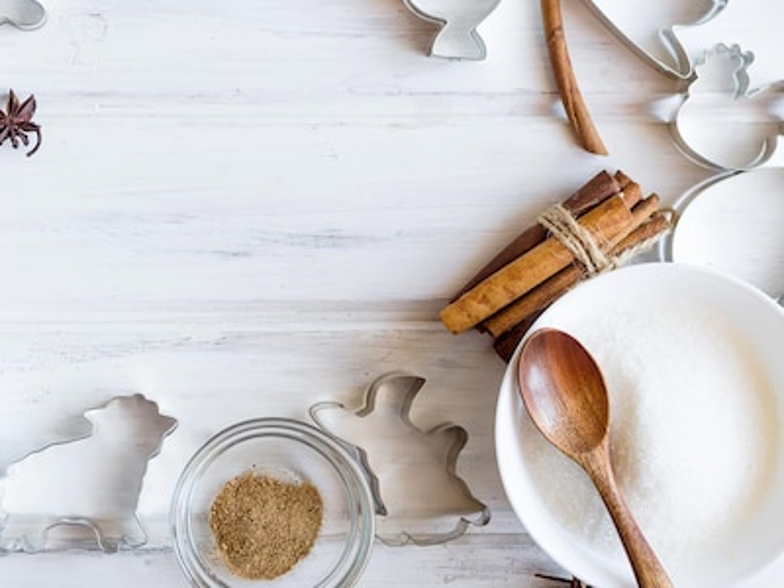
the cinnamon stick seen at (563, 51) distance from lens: 659 mm
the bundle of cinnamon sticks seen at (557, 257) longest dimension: 87 mm
